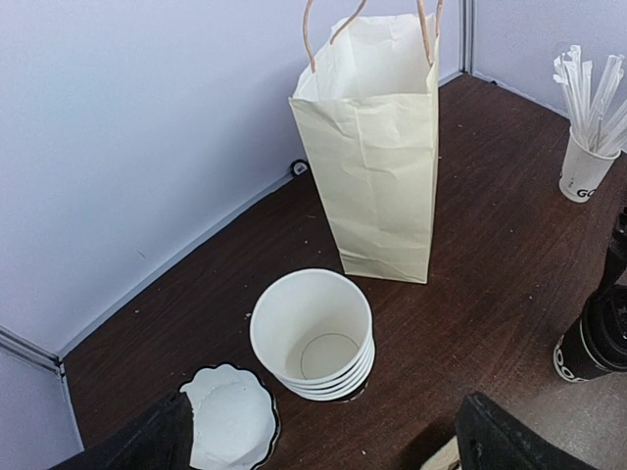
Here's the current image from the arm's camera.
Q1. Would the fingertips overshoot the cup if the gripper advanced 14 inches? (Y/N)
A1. Y

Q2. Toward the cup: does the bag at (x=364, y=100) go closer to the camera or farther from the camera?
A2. farther

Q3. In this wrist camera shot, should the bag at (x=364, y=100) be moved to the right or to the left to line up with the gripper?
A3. left

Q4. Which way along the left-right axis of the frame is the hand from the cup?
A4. right

